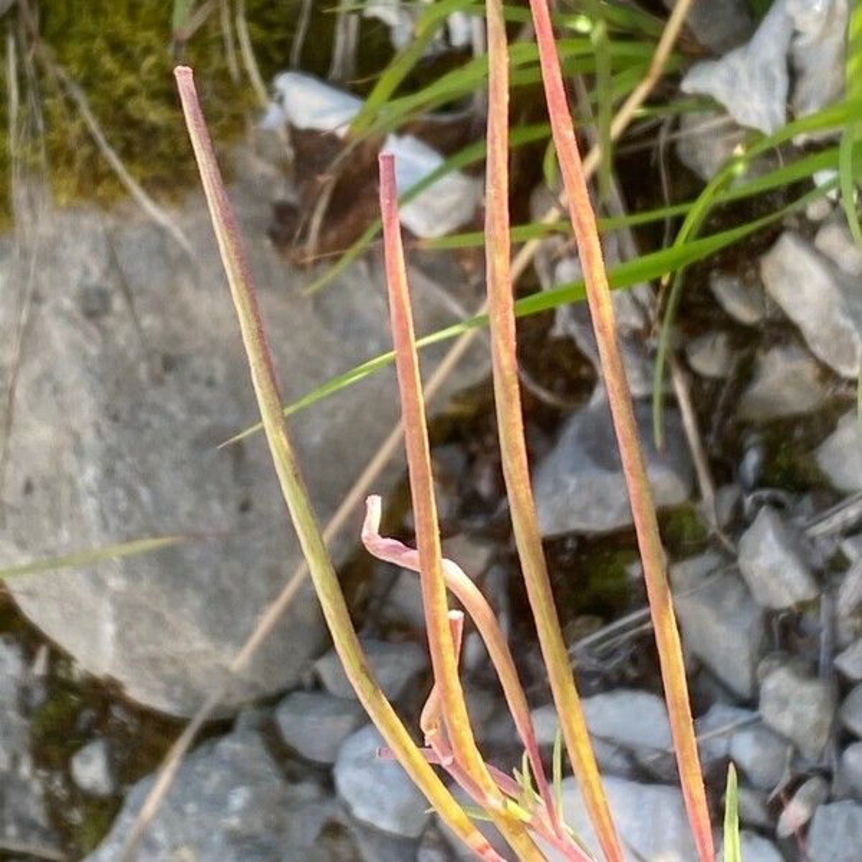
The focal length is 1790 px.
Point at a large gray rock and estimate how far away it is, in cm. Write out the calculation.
Location: (599, 471)
Opposite edges: (536, 502), (683, 438)
Size in pixels = sqrt((683 - 536)^2 + (502 - 438)^2) = 160 px
Physical size: about 2.1 cm
Distance from the camera = focal length * physical size / size in pixels = 1790 * 2.1 / 160 = 23.5 cm
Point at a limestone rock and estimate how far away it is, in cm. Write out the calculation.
Location: (719, 621)
Opposite edges: (691, 559), (752, 696)
Size in pixels = sqrt((752 - 691)^2 + (696 - 559)^2) = 150 px
Physical size: about 2.0 cm
Distance from the camera = focal length * physical size / size in pixels = 1790 * 2.0 / 150 = 23.9 cm
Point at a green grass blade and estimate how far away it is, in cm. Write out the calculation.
Location: (558, 299)
Opposite edges: (226, 441), (833, 187)
Size in pixels = sqrt((833 - 226)^2 + (441 - 187)^2) = 658 px
Physical size: about 7.5 cm
Distance from the camera = focal length * physical size / size in pixels = 1790 * 7.5 / 658 = 20.4 cm
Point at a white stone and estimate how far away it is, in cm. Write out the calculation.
Location: (634, 821)
Opposite edges: (563, 806), (690, 832)
Size in pixels = sqrt((690 - 563)^2 + (832 - 806)^2) = 130 px
Physical size: about 1.6 cm
Distance from the camera = focal length * physical size / size in pixels = 1790 * 1.6 / 130 = 22.0 cm
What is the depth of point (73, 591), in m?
0.25
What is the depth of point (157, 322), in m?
0.25
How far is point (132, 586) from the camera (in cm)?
25.1
